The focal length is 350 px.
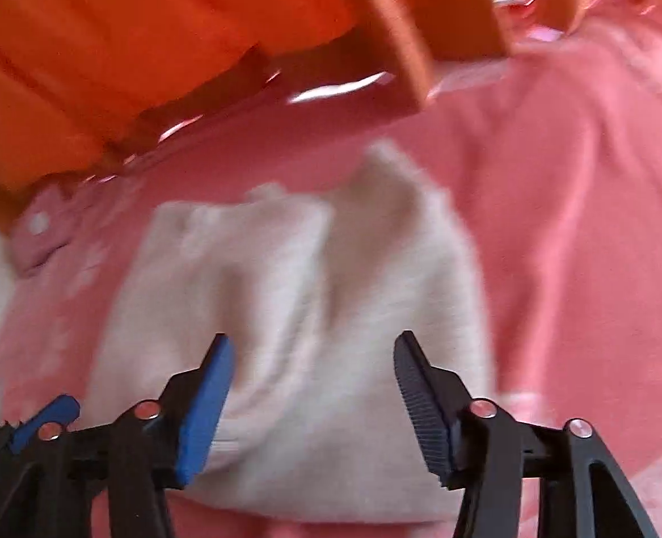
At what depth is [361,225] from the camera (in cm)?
23.4

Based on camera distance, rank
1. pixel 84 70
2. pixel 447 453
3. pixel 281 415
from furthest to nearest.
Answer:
pixel 84 70 > pixel 281 415 > pixel 447 453

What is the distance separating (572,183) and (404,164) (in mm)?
136

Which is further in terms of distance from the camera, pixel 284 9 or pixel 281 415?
pixel 284 9

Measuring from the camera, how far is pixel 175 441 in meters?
0.07

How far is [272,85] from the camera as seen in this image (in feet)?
1.49

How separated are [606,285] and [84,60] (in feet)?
2.08

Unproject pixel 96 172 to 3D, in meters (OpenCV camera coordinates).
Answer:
(-0.444, -0.178, 0.534)

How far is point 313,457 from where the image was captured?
17.6cm

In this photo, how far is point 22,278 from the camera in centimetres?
57.9

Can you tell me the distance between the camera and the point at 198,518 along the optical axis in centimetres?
19.6

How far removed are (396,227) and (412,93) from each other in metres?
0.18

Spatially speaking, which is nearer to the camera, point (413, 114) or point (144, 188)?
point (413, 114)

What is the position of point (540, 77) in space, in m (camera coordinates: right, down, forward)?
(0.215, -0.187, 0.265)

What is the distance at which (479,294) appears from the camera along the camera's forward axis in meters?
0.21

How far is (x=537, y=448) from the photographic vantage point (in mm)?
66

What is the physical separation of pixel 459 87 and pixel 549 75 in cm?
10.2

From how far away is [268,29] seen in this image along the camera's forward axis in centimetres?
31.3

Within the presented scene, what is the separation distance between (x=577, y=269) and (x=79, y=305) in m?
0.56

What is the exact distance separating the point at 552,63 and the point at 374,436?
37.9 centimetres

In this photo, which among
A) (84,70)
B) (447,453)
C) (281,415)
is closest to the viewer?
(447,453)

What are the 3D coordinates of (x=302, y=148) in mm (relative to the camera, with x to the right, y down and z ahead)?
(-30, -131, 365)
